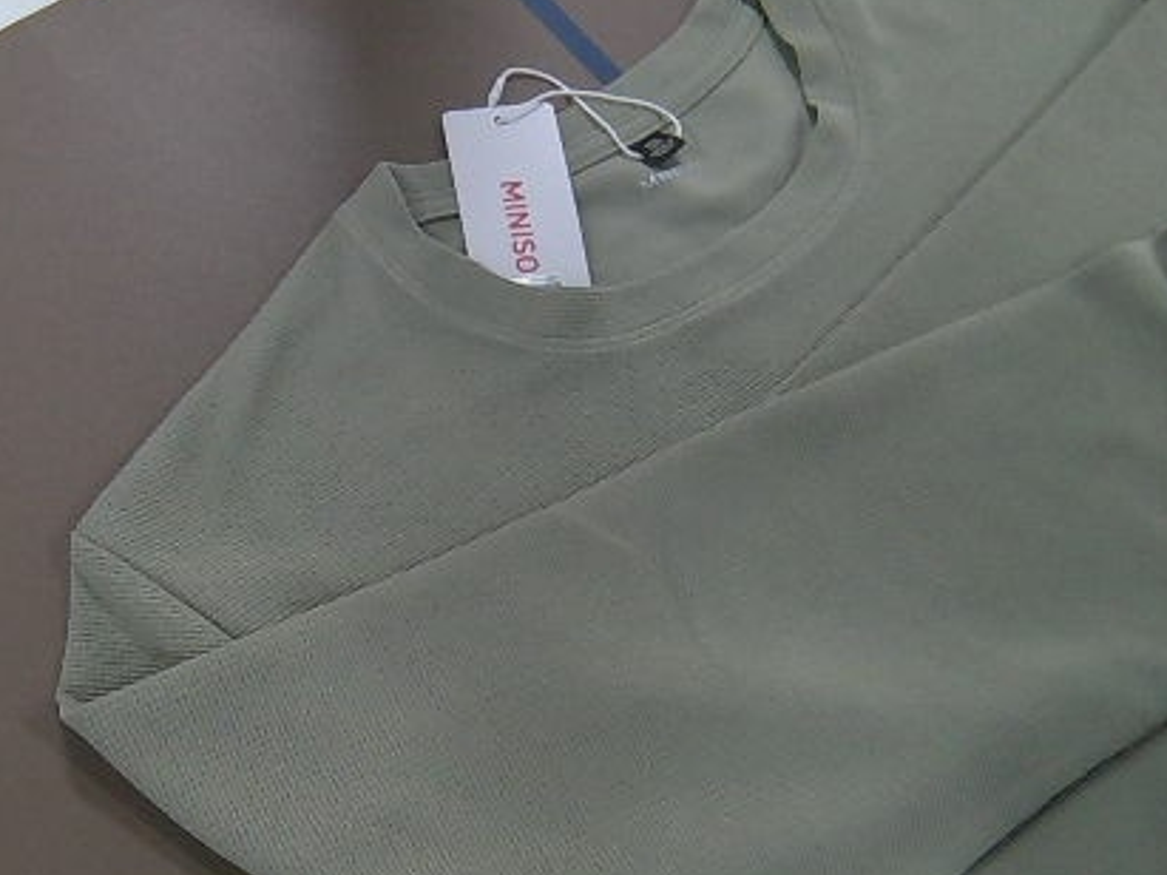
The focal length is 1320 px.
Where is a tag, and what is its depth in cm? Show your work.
Pixel: (515, 186)
Endpoints: (462, 209), (570, 188)
Span in pixels = √((570 − 462)² + (209 − 188)²) = 110 px
True span ≈ 3.9 cm
Depth = focal length × true span ÷ span in pixels = 1320 × 3.9 ÷ 110 = 46.8 cm
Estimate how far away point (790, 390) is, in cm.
43.9
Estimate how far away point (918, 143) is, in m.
0.481
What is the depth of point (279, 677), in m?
0.392
